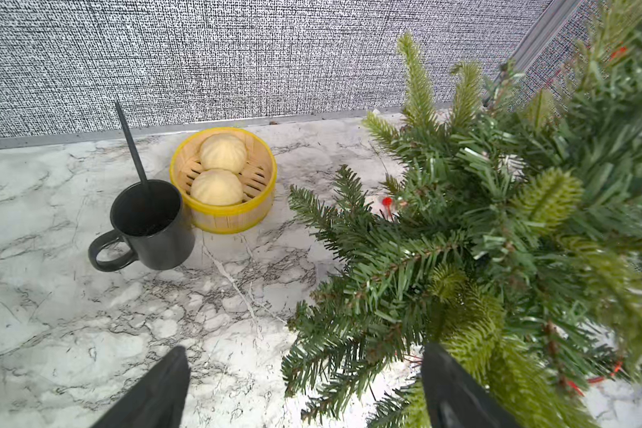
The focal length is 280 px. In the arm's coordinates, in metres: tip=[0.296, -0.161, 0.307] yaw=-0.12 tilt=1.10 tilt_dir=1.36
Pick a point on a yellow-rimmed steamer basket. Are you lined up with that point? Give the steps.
Yellow-rimmed steamer basket: at (234, 218)
Where the gripper would land if it went straight down: (256, 397)
Offset right in the image ≈ -0.053 m
Offset up in the image ≈ 0.203 m
Image right, in the arm's axes = (cos(yaw), sin(yaw)) = (cos(-0.12), sin(-0.12)) = (0.993, -0.120)
Image up, in the arm's axes = (-sin(yaw), cos(yaw)) = (0.120, 0.993)
Move = offset right × image right + offset up × image up = -0.053 × (0.993, -0.120) + 0.203 × (0.120, 0.993) = (-0.028, 0.208) m
New position = tip + move = (0.296, -0.161) + (-0.028, 0.208) = (0.268, 0.047) m
Length of the move = √((-0.028)² + 0.208²) = 0.210 m
Lined up (within 0.02 m)? 0.210 ≥ 0.02, so no
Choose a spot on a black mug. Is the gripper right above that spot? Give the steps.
Black mug: at (151, 220)
Where the gripper would land if it went straight down: (256, 397)
Offset right in the image ≈ -0.166 m
Offset up in the image ≈ 0.191 m
Image right, in the arm's axes = (cos(yaw), sin(yaw)) = (cos(-0.12), sin(-0.12)) = (0.993, -0.120)
Image up, in the arm's axes = (-sin(yaw), cos(yaw)) = (0.120, 0.993)
Move = offset right × image right + offset up × image up = -0.166 × (0.993, -0.120) + 0.191 × (0.120, 0.993) = (-0.142, 0.210) m
New position = tip + move = (0.296, -0.161) + (-0.142, 0.210) = (0.154, 0.049) m
Length of the move = √((-0.142)² + 0.210²) = 0.254 m
Lined up (within 0.02 m)? 0.254 ≥ 0.02, so no
